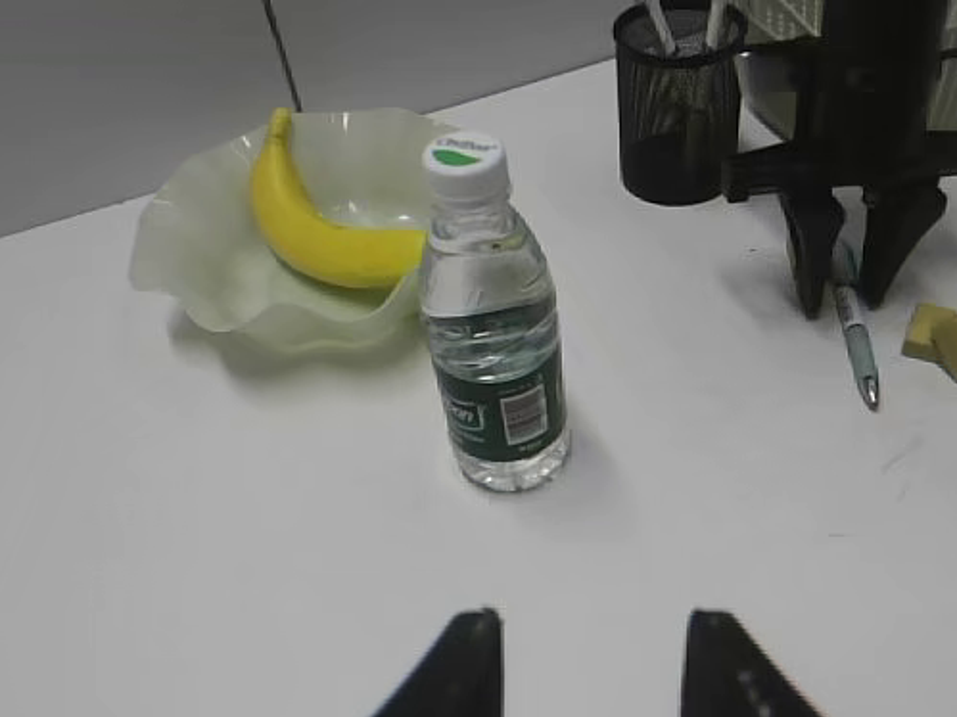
hey, quick one: which side does the pen holder located at (679, 96) need to scoot toward to be centred horizontally in the picture?
left
Would a 30 millimetres gap between the fingers be too small for the bottle located at (484, 278)? Yes or no?
yes
When the pen holder located at (679, 96) is moved over to the bottle located at (484, 278), does it end up farther from the camera or closer to it?
closer
State whether the banana located at (348, 257) lies to the right or left of the pen holder located at (679, 96) as seen in the image.
left
With the pen holder located at (679, 96) as reference, answer right or left: where is the bottle located at (484, 278) in the image?
left
